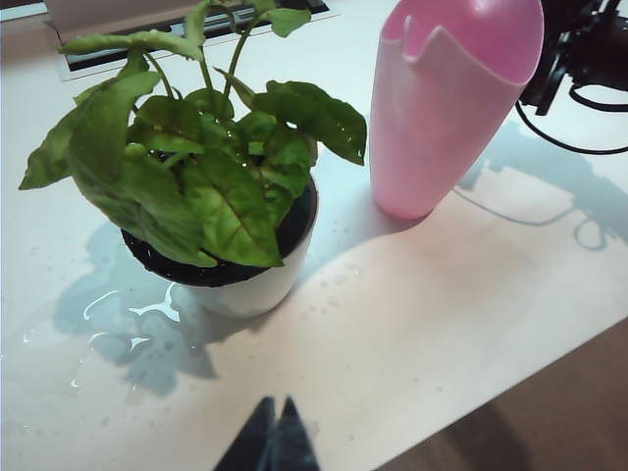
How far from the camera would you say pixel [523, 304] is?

Around 43.5 cm.

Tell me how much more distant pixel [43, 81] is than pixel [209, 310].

Around 14.9 cm.

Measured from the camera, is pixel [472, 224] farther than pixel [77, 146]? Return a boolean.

True

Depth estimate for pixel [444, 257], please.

Around 45.9 cm.

